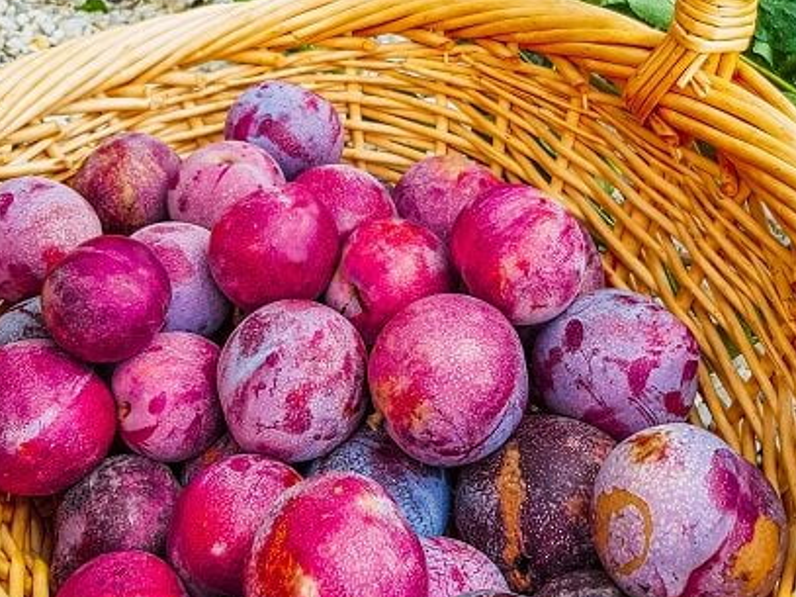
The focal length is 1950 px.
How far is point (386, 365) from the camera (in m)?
0.55
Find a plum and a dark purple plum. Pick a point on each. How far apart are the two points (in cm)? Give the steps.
Plum: at (335, 578), depth ≈ 48.4 cm
Dark purple plum: at (534, 500), depth ≈ 54.2 cm
Gap in the image plane ≈ 5.4 cm
Depth gap = 54.2 − 48.4 = 5.8 cm
Distance = √(gap in the image plane² + depth gap²) = √(5.4² + 5.8²) = 7.9 cm
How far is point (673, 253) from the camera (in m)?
0.62
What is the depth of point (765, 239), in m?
0.58
